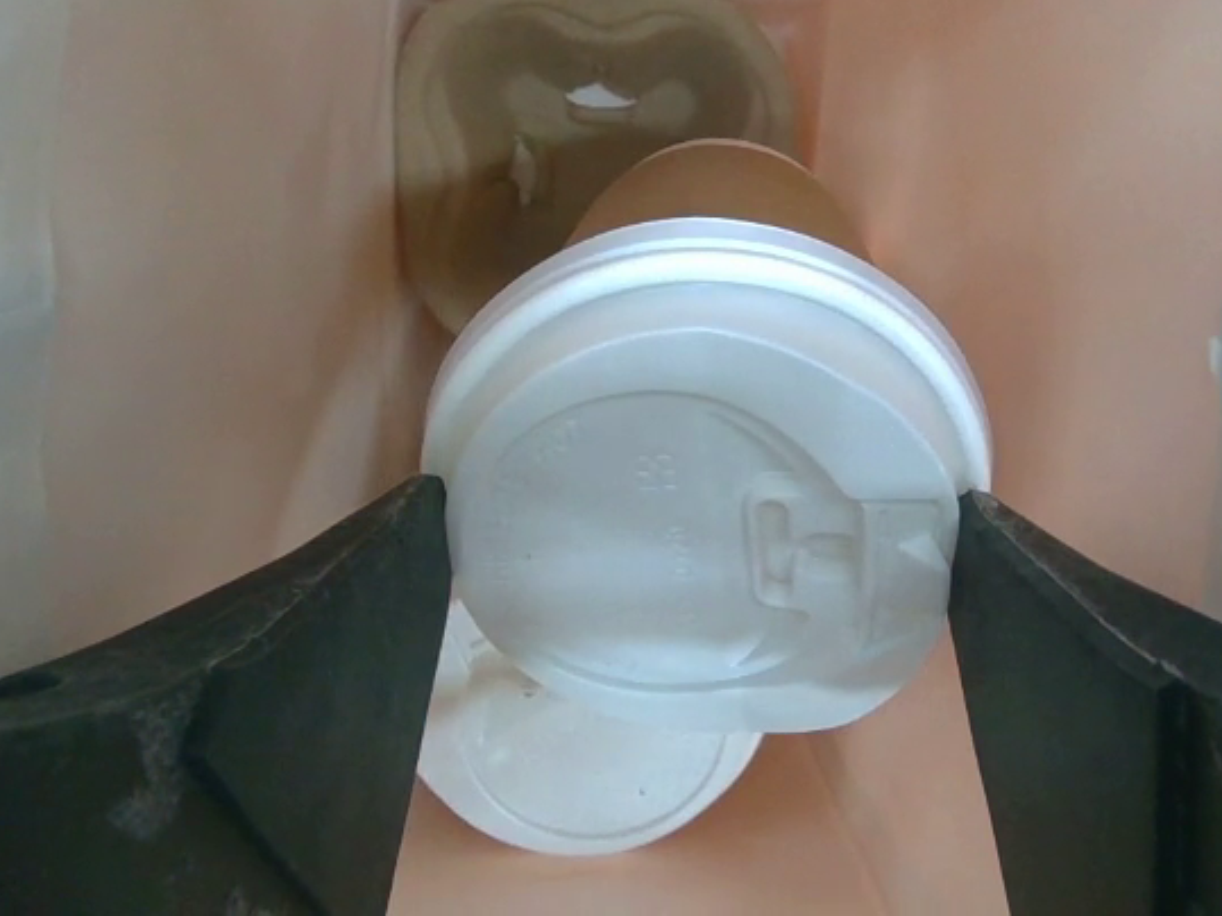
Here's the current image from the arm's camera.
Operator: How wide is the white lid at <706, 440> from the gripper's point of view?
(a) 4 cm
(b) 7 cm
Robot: (b) 7 cm
